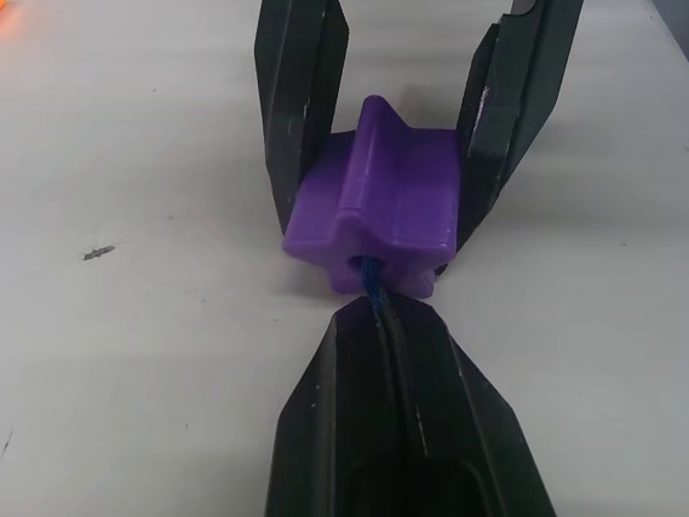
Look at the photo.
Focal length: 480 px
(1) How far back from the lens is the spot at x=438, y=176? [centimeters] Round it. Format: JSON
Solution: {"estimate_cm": 9}
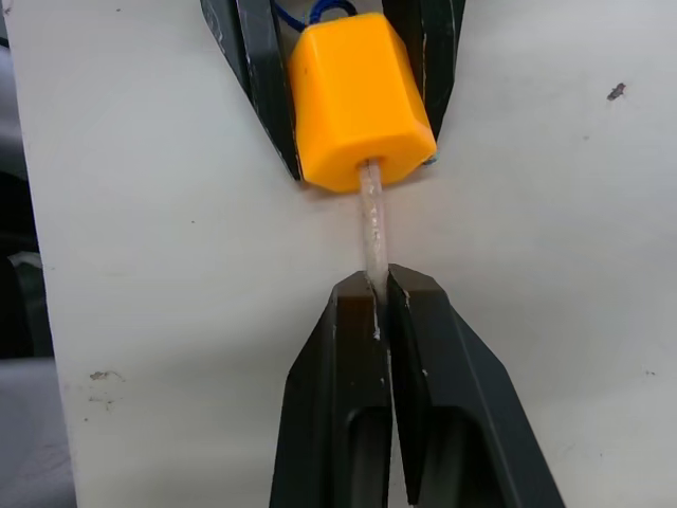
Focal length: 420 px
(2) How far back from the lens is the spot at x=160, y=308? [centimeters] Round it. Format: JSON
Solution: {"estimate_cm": 10}
